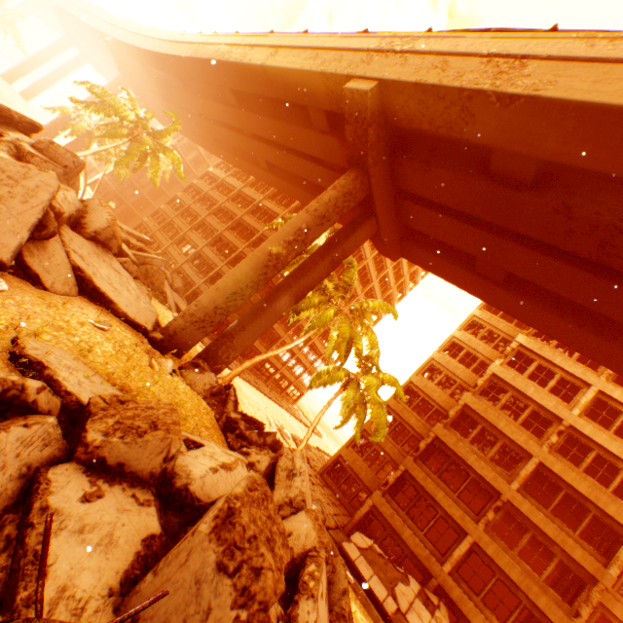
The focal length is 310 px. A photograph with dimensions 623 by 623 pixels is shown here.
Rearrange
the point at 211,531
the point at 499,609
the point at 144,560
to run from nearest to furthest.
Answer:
the point at 211,531, the point at 144,560, the point at 499,609

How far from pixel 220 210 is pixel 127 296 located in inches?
1203

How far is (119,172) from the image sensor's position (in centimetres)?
3594

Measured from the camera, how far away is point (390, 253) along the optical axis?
70.9 ft

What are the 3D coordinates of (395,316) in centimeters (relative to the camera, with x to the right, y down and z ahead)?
(491, 31, 1817)

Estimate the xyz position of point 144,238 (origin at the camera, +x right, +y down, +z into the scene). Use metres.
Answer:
(-14.03, -6.18, 26.19)

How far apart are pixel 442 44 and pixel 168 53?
28961 millimetres

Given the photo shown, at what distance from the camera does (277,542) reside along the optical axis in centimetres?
394

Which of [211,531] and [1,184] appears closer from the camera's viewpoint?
[211,531]

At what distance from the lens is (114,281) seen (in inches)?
504

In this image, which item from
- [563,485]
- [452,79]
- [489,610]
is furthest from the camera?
[563,485]

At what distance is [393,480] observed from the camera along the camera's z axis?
66.5 feet

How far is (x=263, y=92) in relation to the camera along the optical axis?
21484 millimetres

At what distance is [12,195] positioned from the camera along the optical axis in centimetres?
819

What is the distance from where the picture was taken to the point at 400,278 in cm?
4953

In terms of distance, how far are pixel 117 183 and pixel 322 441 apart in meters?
54.8

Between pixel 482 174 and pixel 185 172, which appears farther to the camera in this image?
pixel 185 172

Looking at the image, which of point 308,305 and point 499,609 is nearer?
point 308,305

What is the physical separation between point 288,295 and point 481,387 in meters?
15.1

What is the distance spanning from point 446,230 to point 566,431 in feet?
47.3

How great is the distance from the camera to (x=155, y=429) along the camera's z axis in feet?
15.4

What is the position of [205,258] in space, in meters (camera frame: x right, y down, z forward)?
(-12.03, -6.04, 35.47)

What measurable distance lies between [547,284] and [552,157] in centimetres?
623
